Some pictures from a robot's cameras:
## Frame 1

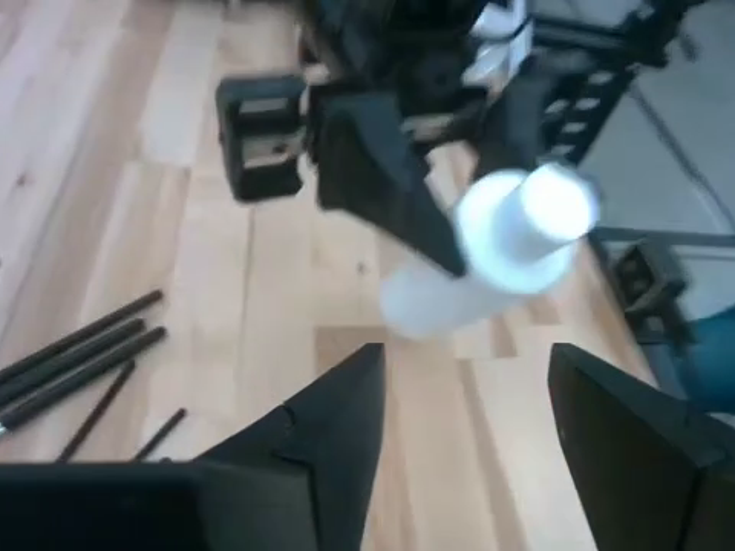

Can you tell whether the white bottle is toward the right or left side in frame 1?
Right

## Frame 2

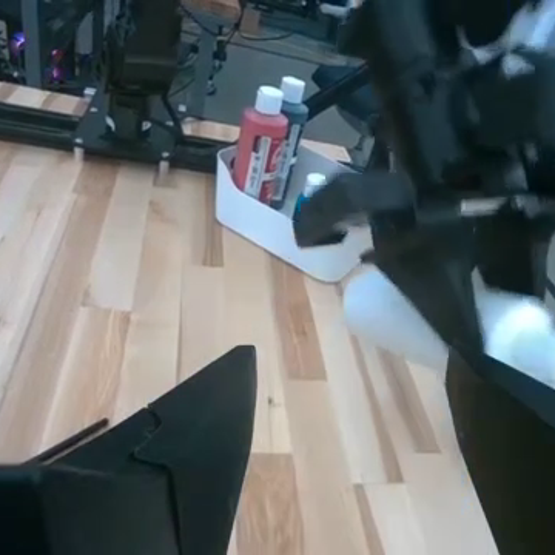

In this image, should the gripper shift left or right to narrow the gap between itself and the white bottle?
Right

